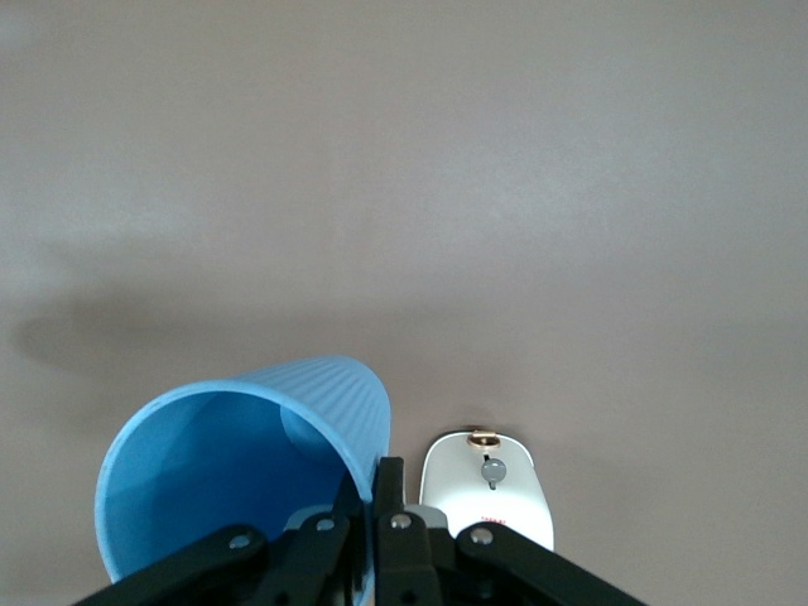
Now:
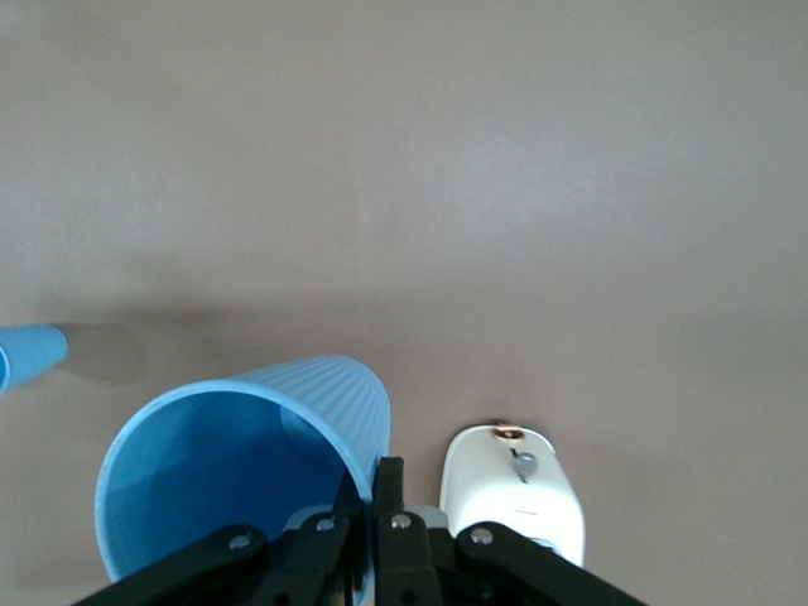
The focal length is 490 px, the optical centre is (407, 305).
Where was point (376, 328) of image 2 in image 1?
[353, 335]
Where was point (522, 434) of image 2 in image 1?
[497, 441]
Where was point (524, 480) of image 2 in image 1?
[493, 487]
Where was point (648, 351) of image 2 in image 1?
[626, 357]
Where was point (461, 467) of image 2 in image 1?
[434, 474]
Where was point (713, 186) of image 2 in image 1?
[689, 189]
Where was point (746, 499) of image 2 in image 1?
[730, 507]
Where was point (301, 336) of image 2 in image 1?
[279, 342]
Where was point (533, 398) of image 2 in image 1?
[511, 404]
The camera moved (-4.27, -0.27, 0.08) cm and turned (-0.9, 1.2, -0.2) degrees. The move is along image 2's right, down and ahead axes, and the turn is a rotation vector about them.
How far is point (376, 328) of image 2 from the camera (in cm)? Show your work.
In image 1: (353, 335)
Lens distortion: small
With the camera's turn undone = (353, 335) rotated by (0.9, -1.2, 0.2) degrees = (343, 327)
Parallax in x = 343 - 376 = -33 px
Pixels from centre = 343 - 407 = -64 px
Depth = (focal length * move right - pixels from centre * move ahead) / parallax = (490 * (-4.27) - (-64) * 0.08) / (-33) = (-2092.3 - (-5.12)) / (-33) = -2087.18 / (-33) = 63.2 cm
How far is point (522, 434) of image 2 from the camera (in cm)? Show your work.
In image 1: (497, 441)
Lens distortion: small
With the camera's turn undone = (497, 441) rotated by (0.9, -1.2, 0.2) degrees = (486, 433)
Parallax in x = 486 - 522 = -36 px
Pixels from centre = 486 - 407 = 79 px
Depth = (focal length * move right - pixels from centre * move ahead) / parallax = (490 * (-4.27) - 79 * 0.08) / (-36) = (-2092.3 - 6.32) / (-36) = -2098.62 / (-36) = 58.3 cm
